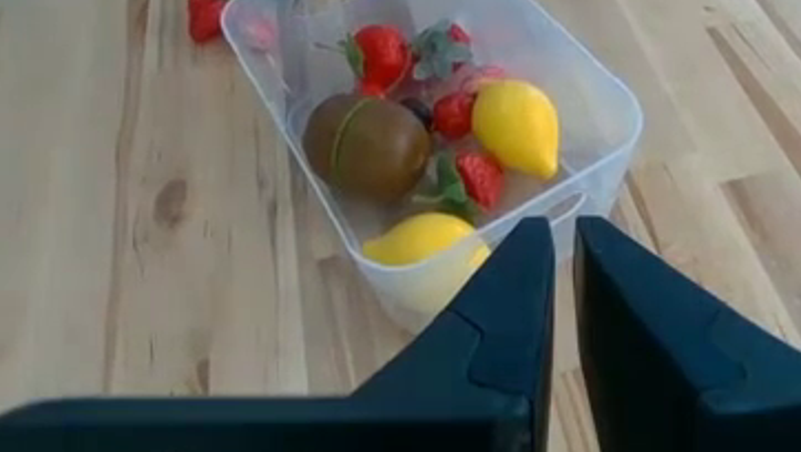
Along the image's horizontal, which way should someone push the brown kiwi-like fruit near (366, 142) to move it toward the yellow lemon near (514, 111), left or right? right
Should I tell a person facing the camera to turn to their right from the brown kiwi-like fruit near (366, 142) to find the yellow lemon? no
